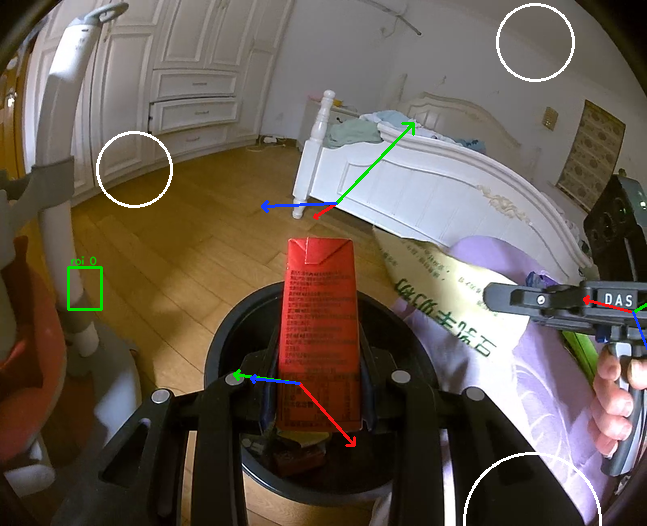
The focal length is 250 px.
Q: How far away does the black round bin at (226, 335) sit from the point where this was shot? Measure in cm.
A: 23.6 centimeters
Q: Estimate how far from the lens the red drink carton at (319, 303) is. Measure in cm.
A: 10.8 centimeters
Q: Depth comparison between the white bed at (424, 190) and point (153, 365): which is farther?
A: The white bed at (424, 190)
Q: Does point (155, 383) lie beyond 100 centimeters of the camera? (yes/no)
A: No
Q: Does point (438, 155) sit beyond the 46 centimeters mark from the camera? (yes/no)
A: Yes
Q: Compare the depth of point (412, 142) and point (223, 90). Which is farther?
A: Point (223, 90)
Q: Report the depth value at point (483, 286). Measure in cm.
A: 14.7 centimeters
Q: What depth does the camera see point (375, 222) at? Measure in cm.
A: 124.1 centimeters
